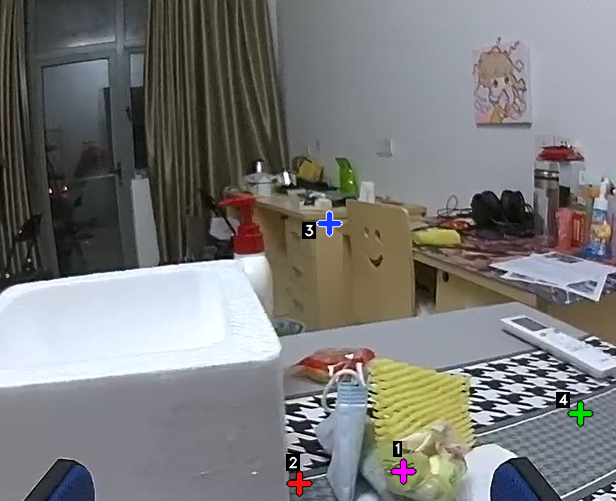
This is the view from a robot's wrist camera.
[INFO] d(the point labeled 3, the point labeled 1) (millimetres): 1744
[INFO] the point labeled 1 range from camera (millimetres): 252
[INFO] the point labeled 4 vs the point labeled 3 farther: point labeled 3
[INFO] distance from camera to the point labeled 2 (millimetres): 332
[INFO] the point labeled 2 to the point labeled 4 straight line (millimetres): 289
